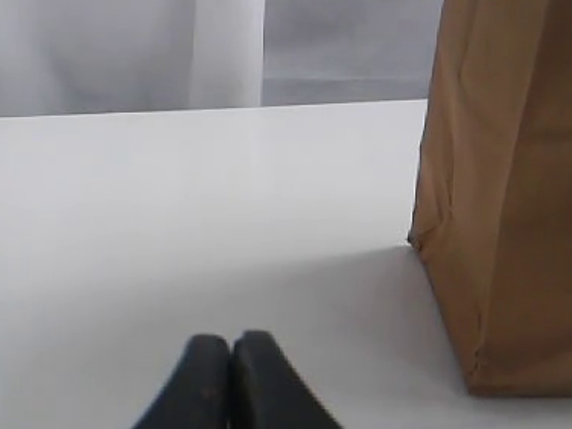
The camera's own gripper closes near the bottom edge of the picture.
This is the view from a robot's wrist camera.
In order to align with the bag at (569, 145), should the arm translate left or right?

right

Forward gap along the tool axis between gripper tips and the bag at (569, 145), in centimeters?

18.0

